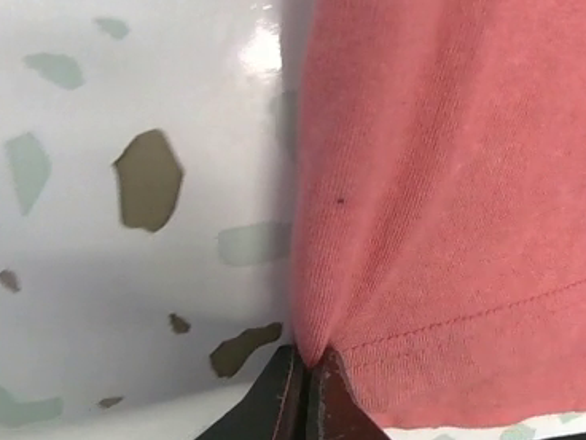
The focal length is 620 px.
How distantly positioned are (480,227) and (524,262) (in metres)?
0.019

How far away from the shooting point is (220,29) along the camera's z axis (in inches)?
4.25

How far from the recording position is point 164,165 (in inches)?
4.62

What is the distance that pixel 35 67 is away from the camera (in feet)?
0.340

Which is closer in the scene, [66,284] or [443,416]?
[66,284]

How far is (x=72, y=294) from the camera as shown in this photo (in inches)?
4.93

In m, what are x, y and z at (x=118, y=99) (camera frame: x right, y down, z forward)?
(-0.029, -0.020, 0.109)

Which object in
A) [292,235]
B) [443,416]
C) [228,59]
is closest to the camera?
[228,59]

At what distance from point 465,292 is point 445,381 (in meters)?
0.026

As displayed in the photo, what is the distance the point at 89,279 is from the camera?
0.409 feet

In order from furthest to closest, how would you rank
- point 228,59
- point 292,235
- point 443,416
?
point 443,416
point 292,235
point 228,59

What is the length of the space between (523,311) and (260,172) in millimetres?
84

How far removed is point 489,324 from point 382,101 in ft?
0.238

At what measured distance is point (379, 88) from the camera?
0.116m

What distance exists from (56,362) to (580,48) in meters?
0.129

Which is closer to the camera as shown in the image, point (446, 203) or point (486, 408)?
point (446, 203)

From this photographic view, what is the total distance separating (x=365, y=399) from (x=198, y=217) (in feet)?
0.218

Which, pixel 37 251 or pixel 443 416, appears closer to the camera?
pixel 37 251

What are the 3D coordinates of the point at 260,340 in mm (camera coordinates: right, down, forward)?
(-7, 28, 144)

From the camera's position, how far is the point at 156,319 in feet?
0.438

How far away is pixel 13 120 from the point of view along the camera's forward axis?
0.107 m

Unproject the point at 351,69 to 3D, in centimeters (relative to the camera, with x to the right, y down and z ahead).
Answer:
(1.1, -2.7, 11.5)

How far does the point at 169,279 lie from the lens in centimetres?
13.0
